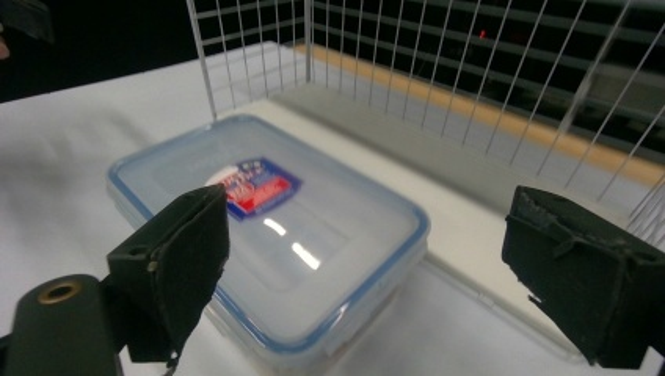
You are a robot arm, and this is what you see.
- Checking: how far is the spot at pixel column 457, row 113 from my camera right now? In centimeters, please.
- The z-distance from the camera to the spot at pixel column 457, row 113 is 42.8 cm.
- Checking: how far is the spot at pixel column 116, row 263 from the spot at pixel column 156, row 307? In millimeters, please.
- The spot at pixel column 116, row 263 and the spot at pixel column 156, row 307 are 11 mm apart.
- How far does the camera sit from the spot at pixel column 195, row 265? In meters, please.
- Relative to the camera, the spot at pixel column 195, row 265 sits at a depth of 0.075 m.
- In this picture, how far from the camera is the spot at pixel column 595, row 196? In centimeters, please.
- Along the camera's viewing axis, the spot at pixel column 595, row 196 is 30.8 cm out.
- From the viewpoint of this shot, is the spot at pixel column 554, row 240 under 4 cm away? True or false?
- false
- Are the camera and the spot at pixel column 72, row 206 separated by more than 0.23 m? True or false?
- true
